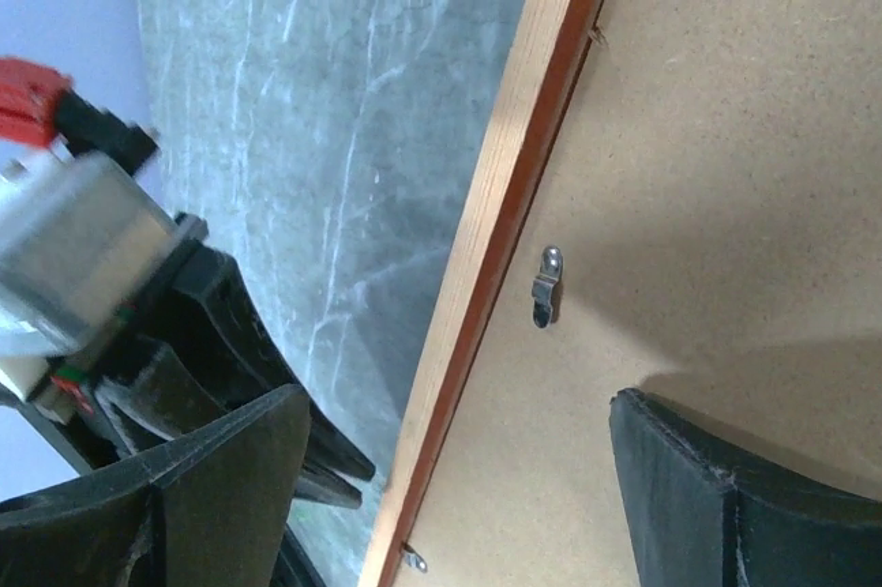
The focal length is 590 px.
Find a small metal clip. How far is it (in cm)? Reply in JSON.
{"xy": [545, 282], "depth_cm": 16.9}
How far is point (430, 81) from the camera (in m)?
0.205
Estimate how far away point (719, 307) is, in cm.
13.1
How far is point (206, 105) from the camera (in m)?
0.405
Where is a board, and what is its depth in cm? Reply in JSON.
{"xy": [791, 204], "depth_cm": 11.6}
